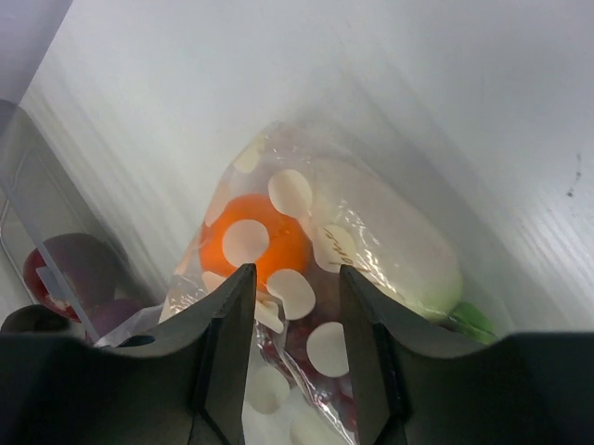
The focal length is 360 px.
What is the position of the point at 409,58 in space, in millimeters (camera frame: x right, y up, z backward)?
(68, 105, -226)

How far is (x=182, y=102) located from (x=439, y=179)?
231 millimetres

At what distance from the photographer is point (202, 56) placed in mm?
306

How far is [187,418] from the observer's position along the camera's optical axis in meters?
0.066

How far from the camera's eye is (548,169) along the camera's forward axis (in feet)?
0.648

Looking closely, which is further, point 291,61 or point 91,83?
point 91,83

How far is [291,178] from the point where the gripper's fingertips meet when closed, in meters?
0.075

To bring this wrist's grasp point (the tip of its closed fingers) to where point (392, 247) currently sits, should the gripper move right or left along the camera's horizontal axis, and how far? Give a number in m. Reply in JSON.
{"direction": "right", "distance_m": 0.051}

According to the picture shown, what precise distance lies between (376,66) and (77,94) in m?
0.343

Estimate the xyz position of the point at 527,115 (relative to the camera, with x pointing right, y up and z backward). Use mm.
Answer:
(126, 62, -199)

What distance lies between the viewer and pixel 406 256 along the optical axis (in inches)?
7.63

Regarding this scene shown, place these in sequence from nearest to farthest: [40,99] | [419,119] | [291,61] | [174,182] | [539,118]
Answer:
[539,118] → [419,119] → [291,61] → [174,182] → [40,99]

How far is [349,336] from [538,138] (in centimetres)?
15.9

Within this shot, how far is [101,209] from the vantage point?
0.405 metres

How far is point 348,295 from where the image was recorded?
13.0 centimetres

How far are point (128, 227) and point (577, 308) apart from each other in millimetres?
388

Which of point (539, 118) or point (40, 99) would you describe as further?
point (40, 99)

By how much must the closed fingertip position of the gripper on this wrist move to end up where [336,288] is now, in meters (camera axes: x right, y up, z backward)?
(0.022, -0.016, -0.055)

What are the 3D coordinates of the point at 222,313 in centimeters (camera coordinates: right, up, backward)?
(-2.0, -2.2, -9.3)

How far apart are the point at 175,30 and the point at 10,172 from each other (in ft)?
1.146

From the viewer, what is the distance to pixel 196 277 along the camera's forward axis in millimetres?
228

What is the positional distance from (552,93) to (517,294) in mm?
114

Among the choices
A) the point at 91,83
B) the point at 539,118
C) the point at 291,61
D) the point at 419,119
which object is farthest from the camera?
the point at 91,83

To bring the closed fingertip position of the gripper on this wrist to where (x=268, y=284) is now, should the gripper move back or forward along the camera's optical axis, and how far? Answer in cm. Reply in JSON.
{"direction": "forward", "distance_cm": 5.0}

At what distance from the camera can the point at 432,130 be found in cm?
22.5

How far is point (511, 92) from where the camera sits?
0.202 metres

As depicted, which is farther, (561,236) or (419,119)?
(419,119)
